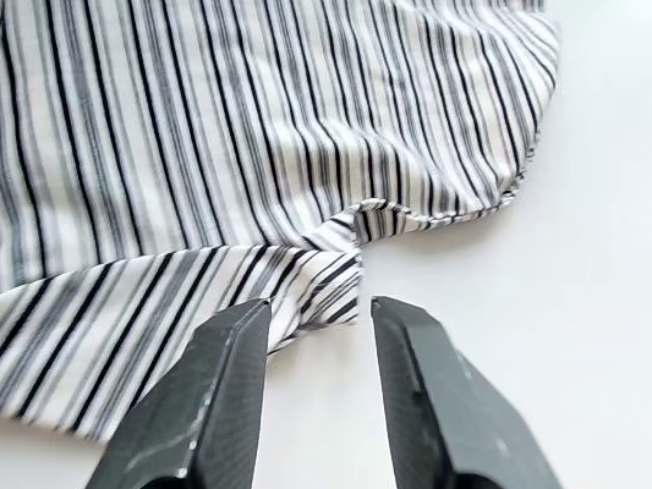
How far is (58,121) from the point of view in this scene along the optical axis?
176 millimetres

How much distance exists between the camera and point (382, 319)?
85 mm

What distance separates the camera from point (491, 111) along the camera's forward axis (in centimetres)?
26.6

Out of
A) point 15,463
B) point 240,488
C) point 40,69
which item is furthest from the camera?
point 40,69

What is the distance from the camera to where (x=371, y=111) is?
23.6 cm

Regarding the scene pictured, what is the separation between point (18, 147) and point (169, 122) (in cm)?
6.4

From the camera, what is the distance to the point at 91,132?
0.588 ft

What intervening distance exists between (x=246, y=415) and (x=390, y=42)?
253 millimetres

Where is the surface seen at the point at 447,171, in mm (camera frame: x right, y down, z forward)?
(77, -46, 243)

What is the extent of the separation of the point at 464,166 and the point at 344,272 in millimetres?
118

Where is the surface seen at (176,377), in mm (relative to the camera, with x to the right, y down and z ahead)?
(-26, 23, 63)

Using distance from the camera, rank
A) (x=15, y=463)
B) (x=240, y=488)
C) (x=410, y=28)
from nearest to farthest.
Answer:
(x=240, y=488)
(x=15, y=463)
(x=410, y=28)

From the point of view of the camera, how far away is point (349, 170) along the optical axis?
0.710ft

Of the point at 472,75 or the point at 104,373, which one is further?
the point at 472,75

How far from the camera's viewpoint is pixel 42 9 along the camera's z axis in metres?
0.185

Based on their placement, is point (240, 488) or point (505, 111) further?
point (505, 111)

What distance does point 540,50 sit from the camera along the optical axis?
30.1 centimetres

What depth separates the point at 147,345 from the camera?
15.9 centimetres

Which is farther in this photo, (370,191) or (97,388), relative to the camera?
(370,191)

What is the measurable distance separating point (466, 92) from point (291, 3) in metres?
0.125

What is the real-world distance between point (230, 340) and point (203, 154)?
14.7 cm

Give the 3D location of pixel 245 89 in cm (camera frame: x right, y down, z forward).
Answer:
(-4.3, -8.2, 21.0)
